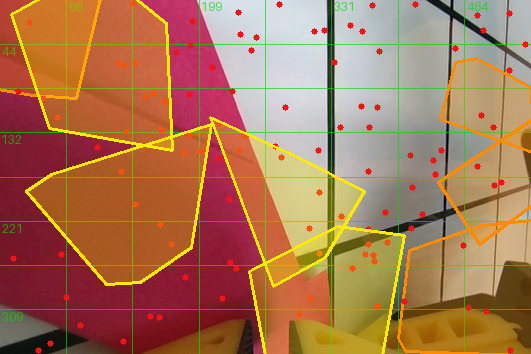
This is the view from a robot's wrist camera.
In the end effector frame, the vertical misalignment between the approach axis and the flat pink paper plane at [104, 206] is 40 mm up.
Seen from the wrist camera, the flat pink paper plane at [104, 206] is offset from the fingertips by 31 mm to the left.
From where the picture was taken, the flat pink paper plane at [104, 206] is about 69 mm away.
